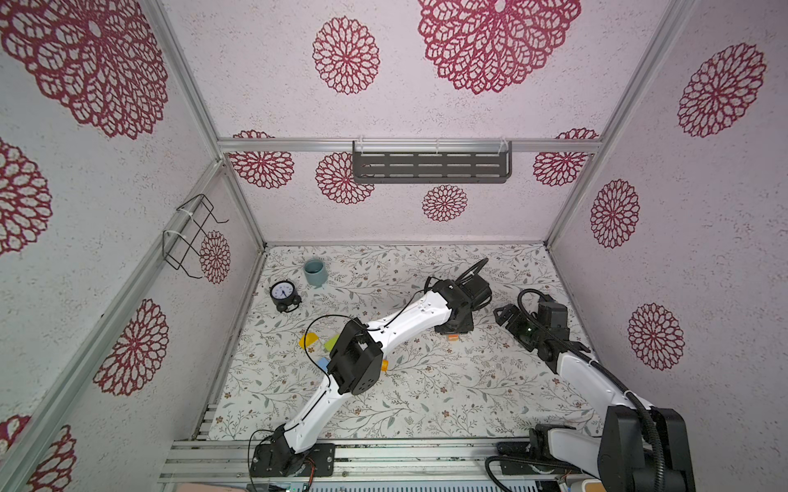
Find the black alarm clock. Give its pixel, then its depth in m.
(283, 293), 1.050 m
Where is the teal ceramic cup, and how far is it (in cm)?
(316, 274), 105.8 cm
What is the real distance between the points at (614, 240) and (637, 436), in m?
0.704
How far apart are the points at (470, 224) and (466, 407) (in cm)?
69.8
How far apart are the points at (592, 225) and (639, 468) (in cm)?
83.7
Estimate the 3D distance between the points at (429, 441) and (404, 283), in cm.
51.8
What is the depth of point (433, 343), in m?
0.962
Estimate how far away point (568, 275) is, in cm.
119.5
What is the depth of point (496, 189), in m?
1.114
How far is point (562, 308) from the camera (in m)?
0.681
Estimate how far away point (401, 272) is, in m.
1.154
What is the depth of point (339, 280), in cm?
112.2
